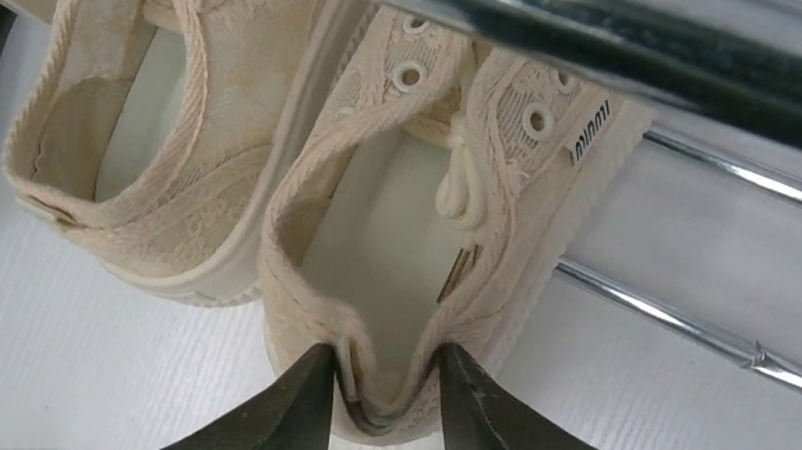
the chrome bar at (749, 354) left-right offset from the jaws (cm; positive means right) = 13.6
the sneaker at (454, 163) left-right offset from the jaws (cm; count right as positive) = 1.7
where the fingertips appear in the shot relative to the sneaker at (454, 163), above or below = below
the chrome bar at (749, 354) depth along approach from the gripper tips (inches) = 1.2
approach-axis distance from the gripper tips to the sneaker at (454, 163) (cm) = 3.1
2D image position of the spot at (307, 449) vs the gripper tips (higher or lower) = lower
